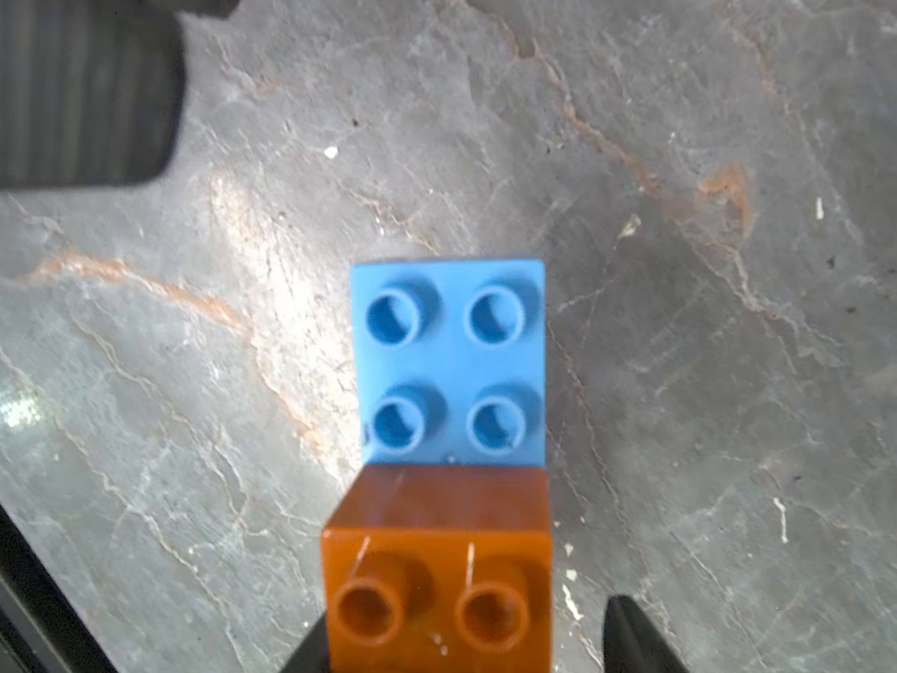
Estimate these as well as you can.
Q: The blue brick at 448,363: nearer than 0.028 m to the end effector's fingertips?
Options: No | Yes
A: No
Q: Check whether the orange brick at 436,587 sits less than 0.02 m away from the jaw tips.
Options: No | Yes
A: No
